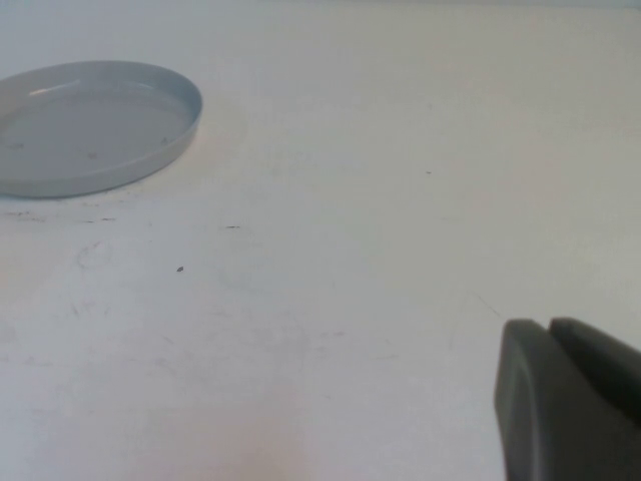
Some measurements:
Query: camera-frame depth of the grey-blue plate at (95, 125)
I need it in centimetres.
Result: 46.4 cm.
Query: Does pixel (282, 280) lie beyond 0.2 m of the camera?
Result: Yes.
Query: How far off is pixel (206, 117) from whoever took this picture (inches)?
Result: 19.1 in.
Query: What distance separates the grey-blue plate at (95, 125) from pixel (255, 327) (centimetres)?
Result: 24.4 cm.
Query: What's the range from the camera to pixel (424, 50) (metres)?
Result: 0.607 m.
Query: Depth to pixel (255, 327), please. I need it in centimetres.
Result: 31.3 cm.
